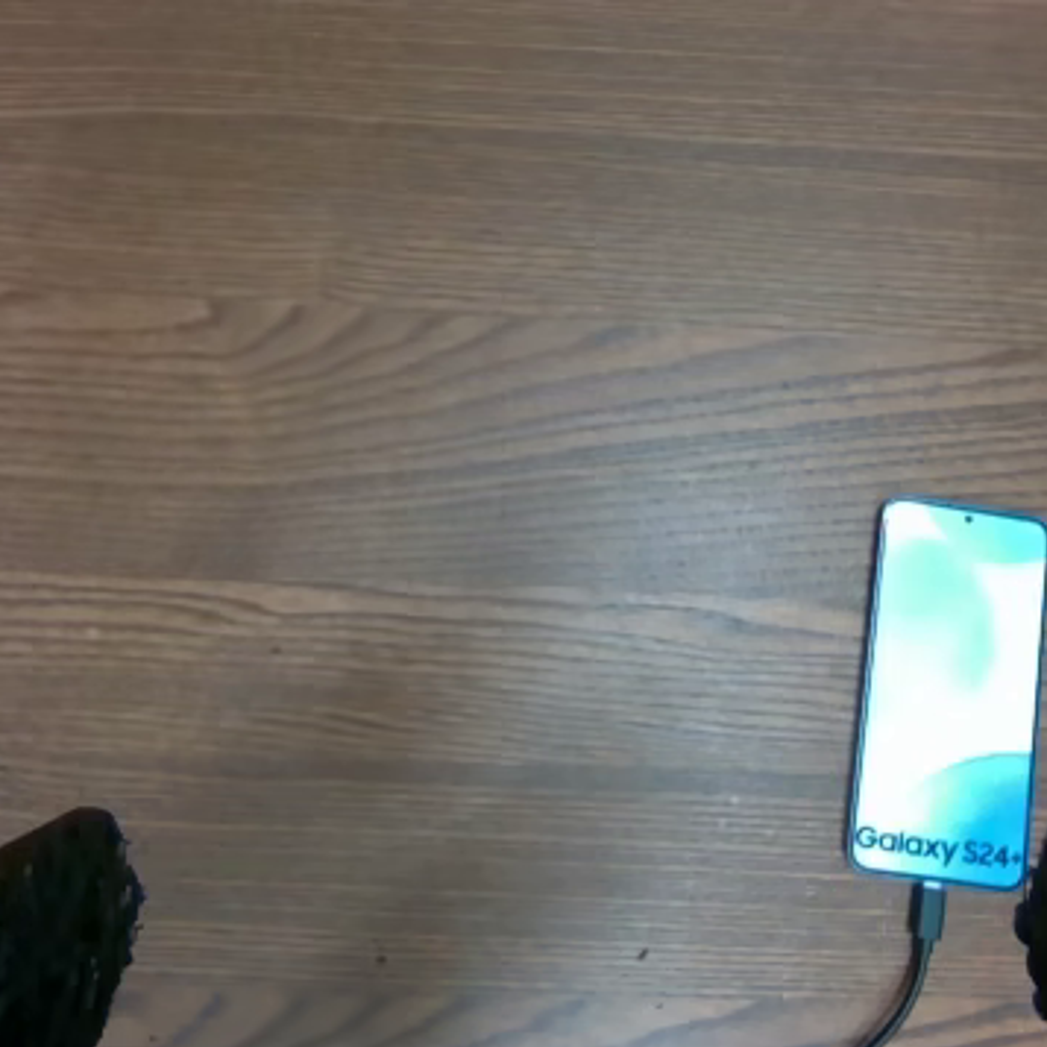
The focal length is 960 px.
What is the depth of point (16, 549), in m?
0.391
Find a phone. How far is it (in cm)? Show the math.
Position in the image: (942, 775)
Edge pixels: (933, 877), (971, 509)
Apparent span = sqrt((971 - 933)**2 + (877 - 509)**2) = 370 px
Physical span ~ 15.5 cm
Depth = focal length * physical span / apparent span = 960 * 15.5 / 370 = 40.2 cm
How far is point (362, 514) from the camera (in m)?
0.403
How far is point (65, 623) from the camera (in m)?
0.388
